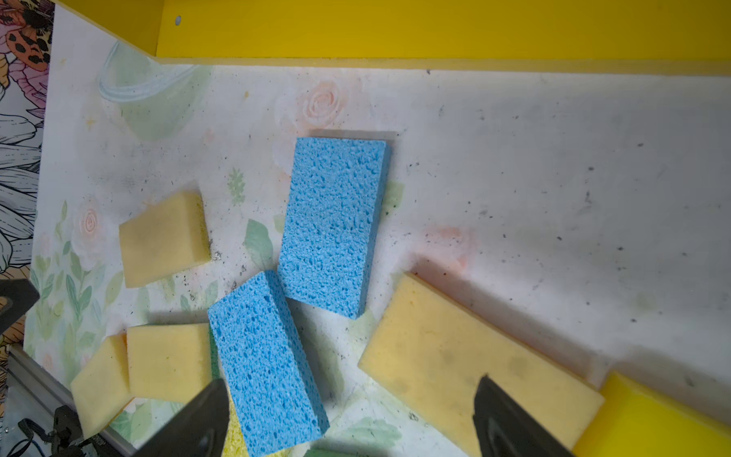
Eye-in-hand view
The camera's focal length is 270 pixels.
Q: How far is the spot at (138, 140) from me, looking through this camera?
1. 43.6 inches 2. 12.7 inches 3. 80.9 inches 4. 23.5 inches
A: 2. 12.7 inches
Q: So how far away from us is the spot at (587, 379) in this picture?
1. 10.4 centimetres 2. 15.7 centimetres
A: 2. 15.7 centimetres
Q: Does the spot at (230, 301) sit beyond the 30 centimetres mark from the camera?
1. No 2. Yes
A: 1. No
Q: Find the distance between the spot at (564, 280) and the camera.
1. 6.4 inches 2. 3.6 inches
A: 1. 6.4 inches
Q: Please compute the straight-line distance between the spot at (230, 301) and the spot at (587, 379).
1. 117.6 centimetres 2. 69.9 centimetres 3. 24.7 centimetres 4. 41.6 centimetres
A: 3. 24.7 centimetres
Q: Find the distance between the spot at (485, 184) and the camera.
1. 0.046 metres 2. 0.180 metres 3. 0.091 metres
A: 2. 0.180 metres
